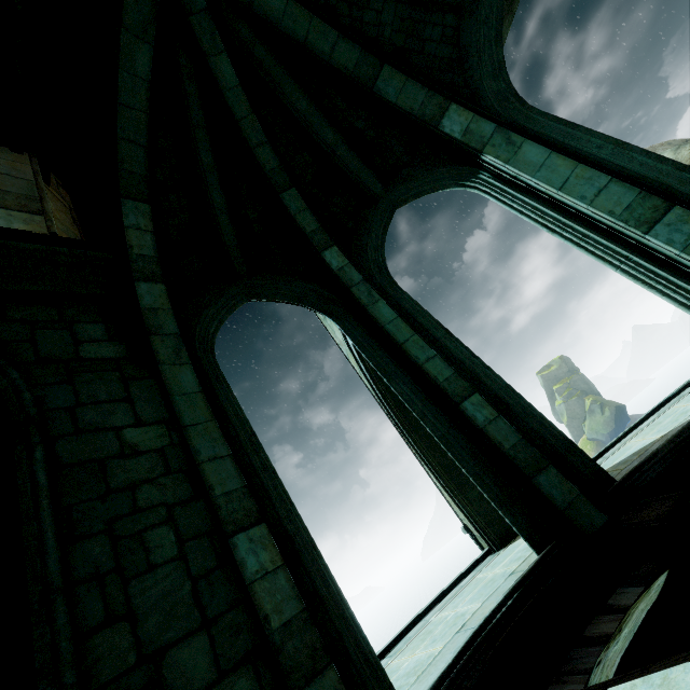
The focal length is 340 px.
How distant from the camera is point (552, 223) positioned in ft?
17.4

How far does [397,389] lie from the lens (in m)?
5.32

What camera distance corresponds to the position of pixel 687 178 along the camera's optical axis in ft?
13.6

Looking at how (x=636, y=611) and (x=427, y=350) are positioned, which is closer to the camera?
(x=636, y=611)

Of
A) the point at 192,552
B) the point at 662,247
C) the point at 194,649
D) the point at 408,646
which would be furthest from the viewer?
the point at 408,646

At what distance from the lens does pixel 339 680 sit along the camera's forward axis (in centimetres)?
261

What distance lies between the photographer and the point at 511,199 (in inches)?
225

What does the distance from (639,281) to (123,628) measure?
6556 millimetres

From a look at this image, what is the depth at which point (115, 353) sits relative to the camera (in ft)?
13.3

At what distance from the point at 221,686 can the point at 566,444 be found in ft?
14.6

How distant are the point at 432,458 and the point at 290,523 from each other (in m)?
4.33

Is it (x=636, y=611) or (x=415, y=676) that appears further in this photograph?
(x=415, y=676)

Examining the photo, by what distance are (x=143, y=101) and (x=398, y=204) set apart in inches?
174

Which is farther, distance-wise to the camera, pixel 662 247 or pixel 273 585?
pixel 662 247

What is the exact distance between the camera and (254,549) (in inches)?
120

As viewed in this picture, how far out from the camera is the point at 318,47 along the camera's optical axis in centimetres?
559

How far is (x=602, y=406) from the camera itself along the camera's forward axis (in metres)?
58.4

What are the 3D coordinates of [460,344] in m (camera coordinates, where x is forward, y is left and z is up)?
(5.56, -1.87, 0.01)

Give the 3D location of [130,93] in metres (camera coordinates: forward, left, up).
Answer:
(4.82, 2.99, 3.52)

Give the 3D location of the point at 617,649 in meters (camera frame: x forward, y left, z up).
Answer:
(2.64, -2.09, -2.33)

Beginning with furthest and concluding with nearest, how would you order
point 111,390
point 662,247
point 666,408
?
1. point 666,408
2. point 662,247
3. point 111,390

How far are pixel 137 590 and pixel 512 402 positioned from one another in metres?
4.67

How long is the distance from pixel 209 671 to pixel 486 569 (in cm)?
514
